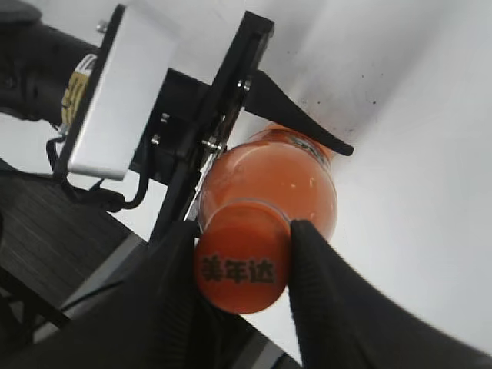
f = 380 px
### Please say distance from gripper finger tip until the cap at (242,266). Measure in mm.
18 millimetres

